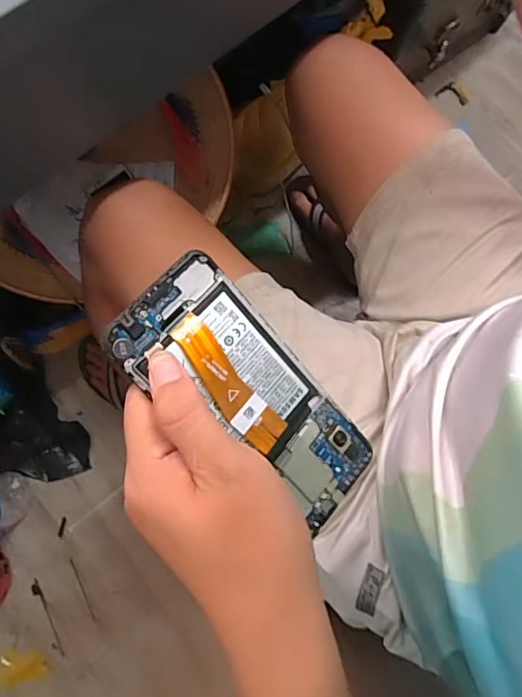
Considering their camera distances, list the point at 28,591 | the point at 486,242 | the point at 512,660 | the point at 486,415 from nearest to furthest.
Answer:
the point at 512,660 < the point at 486,415 < the point at 486,242 < the point at 28,591

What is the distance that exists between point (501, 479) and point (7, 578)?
841 millimetres

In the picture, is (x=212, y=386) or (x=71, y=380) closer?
(x=212, y=386)

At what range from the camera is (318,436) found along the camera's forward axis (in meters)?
0.289

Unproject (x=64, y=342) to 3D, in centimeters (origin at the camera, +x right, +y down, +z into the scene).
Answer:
(-34.2, -1.8, 81.0)

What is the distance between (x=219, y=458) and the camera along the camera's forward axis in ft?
0.719

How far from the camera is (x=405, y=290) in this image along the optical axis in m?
0.508

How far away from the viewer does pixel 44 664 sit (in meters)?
0.858

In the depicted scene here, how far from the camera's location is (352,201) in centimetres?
60.0

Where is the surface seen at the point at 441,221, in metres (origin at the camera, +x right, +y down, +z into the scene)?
(0.166, -0.126, 0.477)

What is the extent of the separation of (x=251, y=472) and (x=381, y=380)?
0.848ft

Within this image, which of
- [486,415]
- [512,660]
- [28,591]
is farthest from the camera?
[28,591]

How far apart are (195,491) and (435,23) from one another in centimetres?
96.3

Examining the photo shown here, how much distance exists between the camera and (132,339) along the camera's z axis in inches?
9.42

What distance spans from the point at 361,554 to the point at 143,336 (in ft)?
0.894

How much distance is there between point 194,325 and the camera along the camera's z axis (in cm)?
24.9

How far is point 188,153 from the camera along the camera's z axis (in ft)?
2.201

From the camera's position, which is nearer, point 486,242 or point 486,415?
point 486,415

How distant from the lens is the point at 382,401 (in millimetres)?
452

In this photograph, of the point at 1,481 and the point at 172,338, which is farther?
the point at 1,481

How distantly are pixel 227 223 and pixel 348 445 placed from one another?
765 millimetres

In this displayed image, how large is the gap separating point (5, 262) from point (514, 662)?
2.203 ft

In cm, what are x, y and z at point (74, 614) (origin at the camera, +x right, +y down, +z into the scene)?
(-33.4, 44.8, 88.1)
